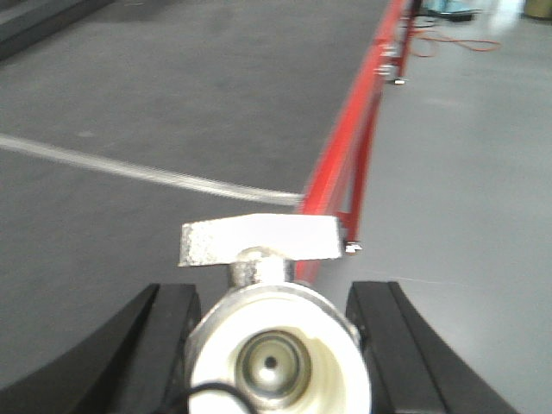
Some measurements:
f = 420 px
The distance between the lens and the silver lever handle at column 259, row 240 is 13.1 cm.
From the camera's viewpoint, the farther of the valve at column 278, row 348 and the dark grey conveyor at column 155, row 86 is the dark grey conveyor.
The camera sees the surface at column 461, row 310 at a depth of 177.8 cm.
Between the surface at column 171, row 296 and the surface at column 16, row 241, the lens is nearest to the surface at column 171, row 296.
